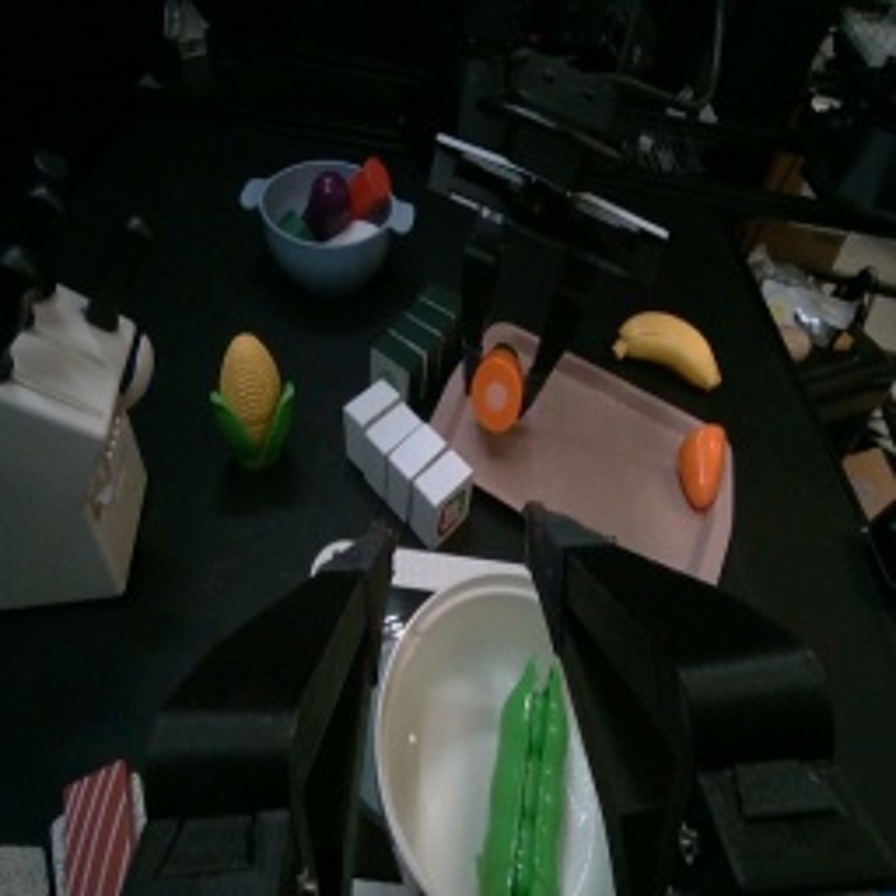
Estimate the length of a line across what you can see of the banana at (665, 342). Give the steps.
Physical size ≈ 9.0 cm
Edges: (624, 328), (716, 361)
Apparent size = sqrt((716 - 624)^2 + (361 - 328)^2) = 98 px
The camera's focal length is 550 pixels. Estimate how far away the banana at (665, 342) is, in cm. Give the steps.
Depth = focal length * physical size / apparent size = 550 * 9.0 / 98 = 50.5 cm
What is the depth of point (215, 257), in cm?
56.1
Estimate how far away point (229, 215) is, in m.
0.606
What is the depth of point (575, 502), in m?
0.434
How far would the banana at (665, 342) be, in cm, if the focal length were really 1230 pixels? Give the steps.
Depth = focal length * physical size / apparent size = 1230 * 9.0 / 98 = 113.0 cm
